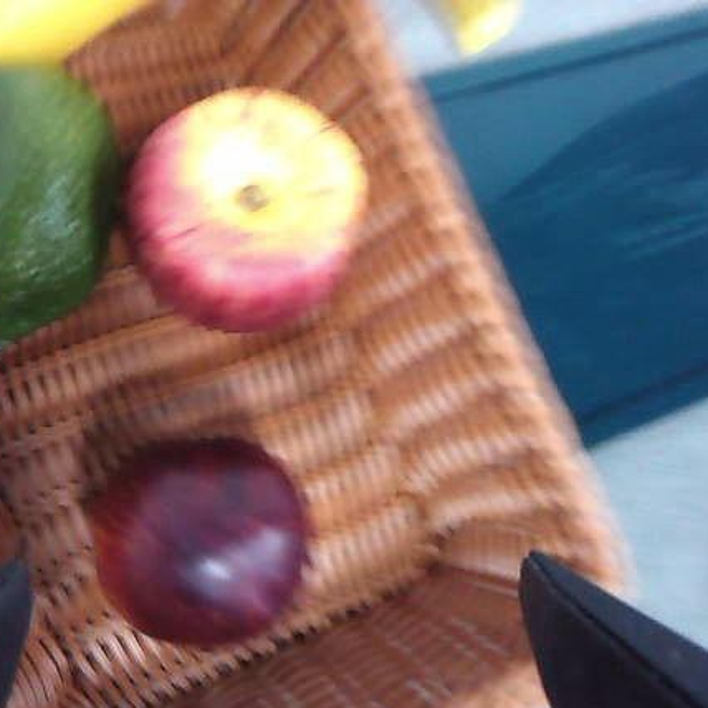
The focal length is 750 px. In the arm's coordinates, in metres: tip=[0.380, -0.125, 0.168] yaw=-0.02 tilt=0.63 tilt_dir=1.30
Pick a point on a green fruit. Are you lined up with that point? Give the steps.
Green fruit: at (10, 199)
Going straight down, the gripper lands at: (233, 583)
Error right in the picture ≈ -0.062 m
Error up in the picture ≈ 0.103 m
Picture right, in the arm's axes = (cos(yaw), sin(yaw)) = (cos(-0.02), sin(-0.02)) = (1.000, -0.020)
Picture up, in the arm's axes = (-sin(yaw), cos(yaw)) = (0.020, 1.000)
Move = error right × picture right + error up × picture up = -0.062 × (1.000, -0.020) + 0.103 × (0.020, 1.000) = (-0.060, 0.104) m
New position = tip + move = (0.380, -0.125) + (-0.060, 0.104) = (0.320, -0.021) m
Length of the move = √((-0.060)² + 0.104²) = 0.120 m
Lined up (within 0.02 m)? 0.120 ≥ 0.02, so no
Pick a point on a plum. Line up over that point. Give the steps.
Plum: at (204, 536)
Going straight down, the gripper lands at: (233, 583)
Error right in the picture ≈ -0.008 m
Error up in the picture ≈ 0.012 m
Picture right, in the arm's axes = (cos(yaw), sin(yaw)) = (cos(-0.02), sin(-0.02)) = (1.000, -0.020)
Picture up, in the arm's axes = (-sin(yaw), cos(yaw)) = (0.020, 1.000)
Move = error right × picture right + error up × picture up = -0.008 × (1.000, -0.020) + 0.012 × (0.020, 1.000) = (-0.008, 0.012) m
New position = tip + move = (0.380, -0.125) + (-0.008, 0.012) = (0.372, -0.113) m
Length of the move = √((-0.008)² + 0.012²) = 0.014 m
Lined up to begin with (within 0.02 m)? 0.014 < 0.02, so yes
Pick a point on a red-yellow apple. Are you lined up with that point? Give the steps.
Red-yellow apple: at (247, 205)
Going straight down, the gripper lands at: (233, 583)
Error right in the picture ≈ 0.002 m
Error up in the picture ≈ 0.102 m
Picture right, in the arm's axes = (cos(yaw), sin(yaw)) = (cos(-0.02), sin(-0.02)) = (1.000, -0.020)
Picture up, in the arm's axes = (-sin(yaw), cos(yaw)) = (0.020, 1.000)
Move = error right × picture right + error up × picture up = 0.002 × (1.000, -0.020) + 0.102 × (0.020, 1.000) = (0.004, 0.102) m
New position = tip + move = (0.380, -0.125) + (0.004, 0.102) = (0.384, -0.023) m
Length of the move = √(0.004² + 0.102²) = 0.102 m
Lined up (within 0.02 m)? 0.102 ≥ 0.02, so no
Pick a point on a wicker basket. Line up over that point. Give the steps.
Wicker basket: at (432, 416)
Going straight down, the gripper lands at: (233, 583)
Error right in the picture ≈ 0.071 m
Error up in the picture ≈ 0.055 m
Picture right, in the arm's axes = (cos(yaw), sin(yaw)) = (cos(-0.02), sin(-0.02)) = (1.000, -0.020)
Picture up, in the arm's axes = (-sin(yaw), cos(yaw)) = (0.020, 1.000)
Move = error right × picture right + error up × picture up = 0.071 × (1.000, -0.020) + 0.055 × (0.020, 1.000) = (0.072, 0.054) m
New position = tip + move = (0.380, -0.125) + (0.072, 0.054) = (0.452, -0.071) m
Length of the move = √(0.072² + 0.054²) = 0.090 m
Lined up to begin with (within 0.02 m)? 0.090 ≥ 0.02, so no
